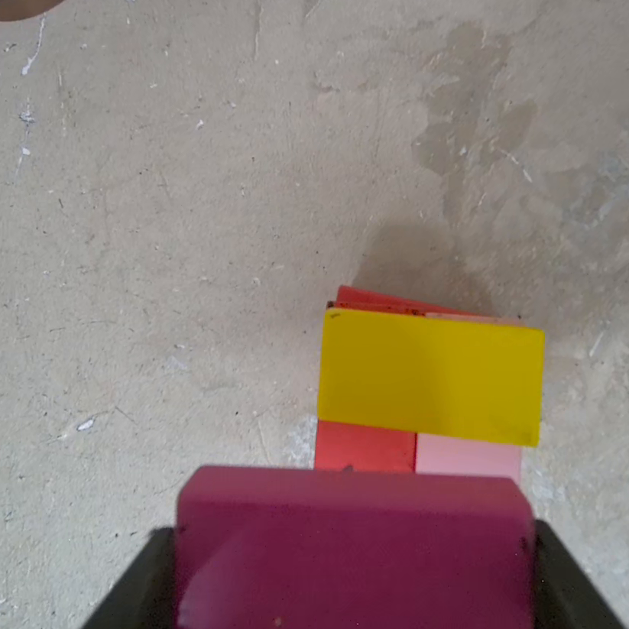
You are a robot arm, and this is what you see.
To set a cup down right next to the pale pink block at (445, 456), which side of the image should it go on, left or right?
Right
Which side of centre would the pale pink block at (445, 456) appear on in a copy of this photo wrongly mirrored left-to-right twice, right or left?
Right
